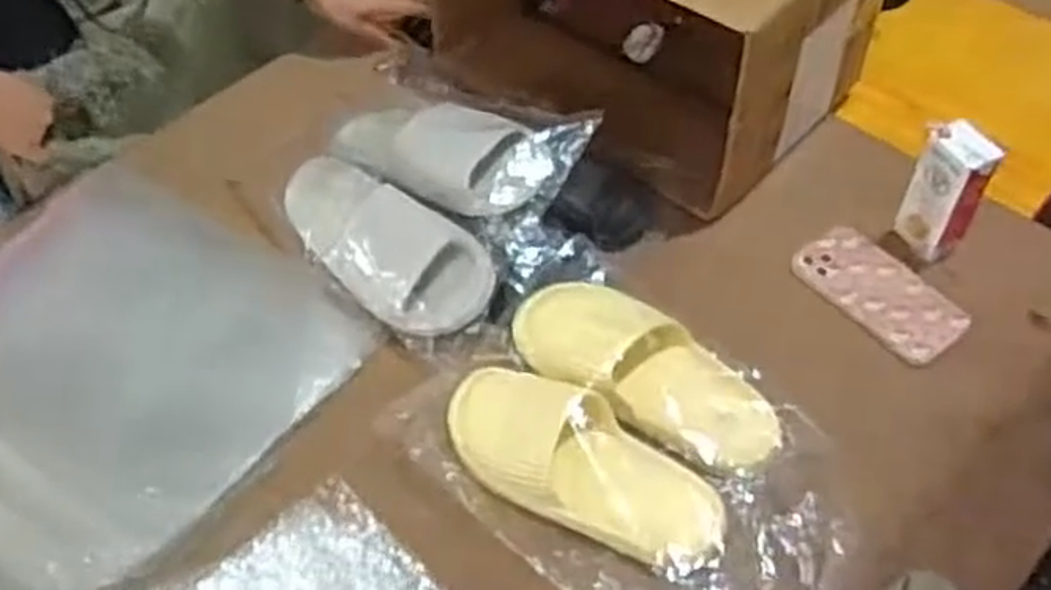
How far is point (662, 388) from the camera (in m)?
0.839
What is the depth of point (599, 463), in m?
0.795
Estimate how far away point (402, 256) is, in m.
0.909
